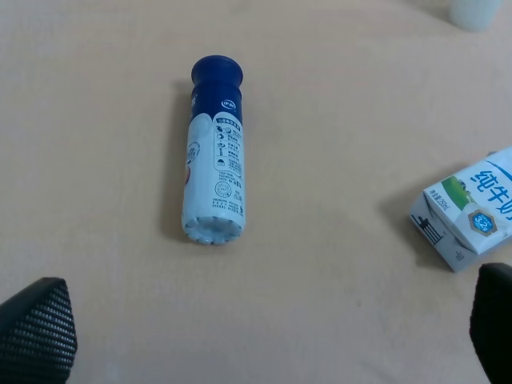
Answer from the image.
How far is it from the fingertips to the carton at x=462, y=212 in centimetres? Leave out the unit.
29.8
Measured only along the gripper's pointing direction, how far away from the fingertips is the bottle at x=214, y=200 in centimetres? Leave out the unit.
22.9
In this wrist-cam shot, is the bottle at x=214, y=200 right of the fingers? (yes/no)
no
